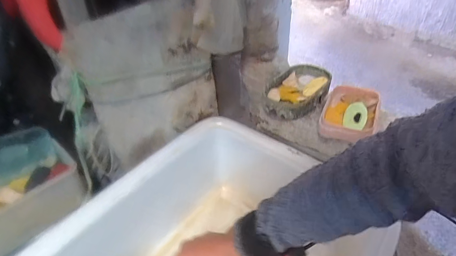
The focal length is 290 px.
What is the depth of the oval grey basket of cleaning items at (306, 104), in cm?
54.1
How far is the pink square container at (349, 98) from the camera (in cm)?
48.7
